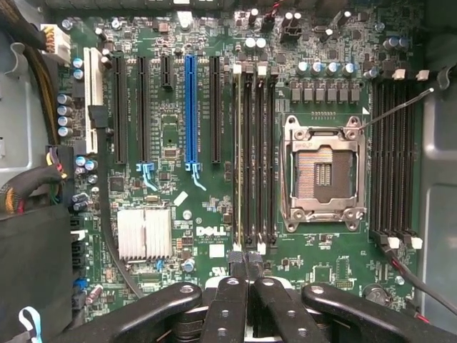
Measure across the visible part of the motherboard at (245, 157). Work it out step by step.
Real size ≈ 30.5 cm
Endpoints: (76, 163), (420, 152)
Size in pixels = sqrt((420 - 76)^2 + (163 - 152)^2) = 344 px
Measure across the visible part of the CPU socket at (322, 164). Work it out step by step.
Real size ≈ 8.4 cm
Endpoints: (322, 126), (323, 221)
Size in pixels = sqrt((323 - 322)^2 + (221 - 126)^2) = 95 px
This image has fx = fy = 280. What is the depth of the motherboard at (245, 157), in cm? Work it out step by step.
Depth = focal length * real size / size in pixels = 280 * 30.5 / 344 = 24.8 cm
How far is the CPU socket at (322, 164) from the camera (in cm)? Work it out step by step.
Depth = focal length * real size / size in pixels = 280 * 8.4 / 95 = 24.8 cm
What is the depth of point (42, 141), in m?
0.232
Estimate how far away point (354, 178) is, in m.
0.251
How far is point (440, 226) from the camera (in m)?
0.236
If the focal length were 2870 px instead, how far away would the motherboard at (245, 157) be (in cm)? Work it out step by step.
Depth = focal length * real size / size in pixels = 2870 * 30.5 / 344 = 254.5 cm
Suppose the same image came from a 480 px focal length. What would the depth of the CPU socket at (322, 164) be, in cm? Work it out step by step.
Depth = focal length * real size / size in pixels = 480 * 8.4 / 95 = 42.4 cm
